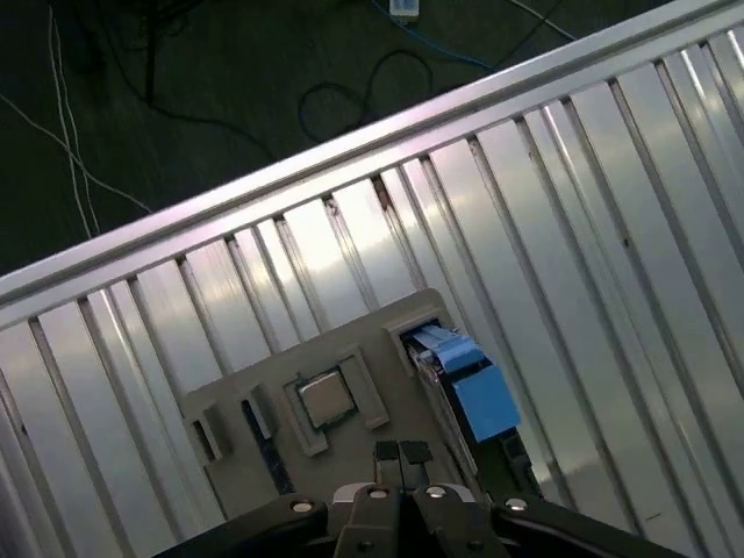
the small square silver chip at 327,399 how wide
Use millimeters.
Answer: 33 mm.
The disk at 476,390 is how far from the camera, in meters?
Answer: 0.188 m.
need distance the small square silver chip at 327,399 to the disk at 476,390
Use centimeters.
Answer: 16.2 cm.
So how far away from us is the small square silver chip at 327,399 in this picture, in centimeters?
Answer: 32.7 cm.
